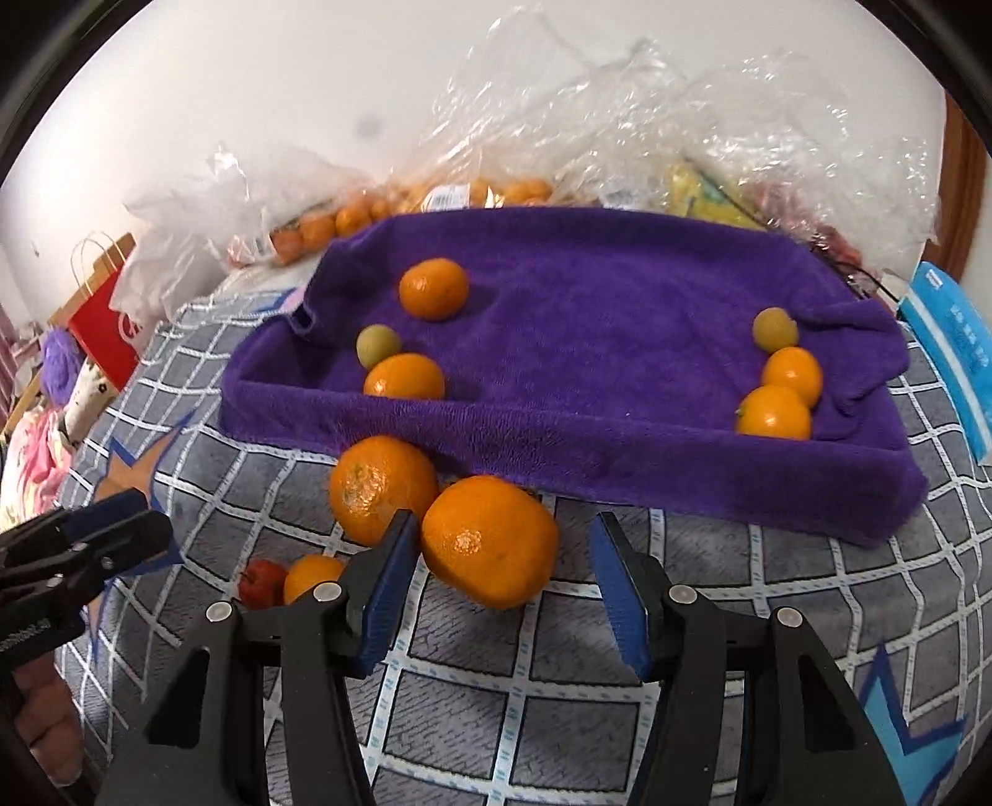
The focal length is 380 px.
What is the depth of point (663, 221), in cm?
23.2
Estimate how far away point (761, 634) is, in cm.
6.0
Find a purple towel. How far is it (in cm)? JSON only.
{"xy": [601, 359], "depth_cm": 18.6}
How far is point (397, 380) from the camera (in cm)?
15.3
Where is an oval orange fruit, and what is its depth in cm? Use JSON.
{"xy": [487, 538], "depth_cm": 10.3}
